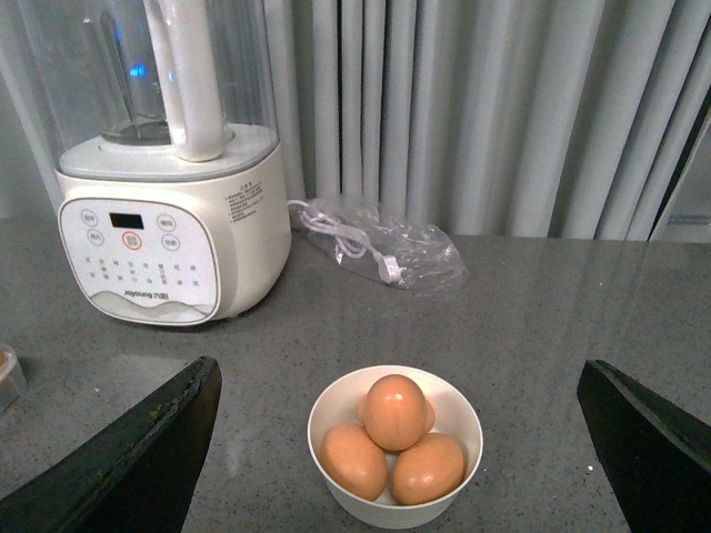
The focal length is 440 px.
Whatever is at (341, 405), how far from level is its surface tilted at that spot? 59°
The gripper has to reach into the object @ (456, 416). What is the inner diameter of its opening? 112 mm
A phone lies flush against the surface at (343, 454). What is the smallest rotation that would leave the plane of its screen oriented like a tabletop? 23°
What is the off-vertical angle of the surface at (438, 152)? 3°
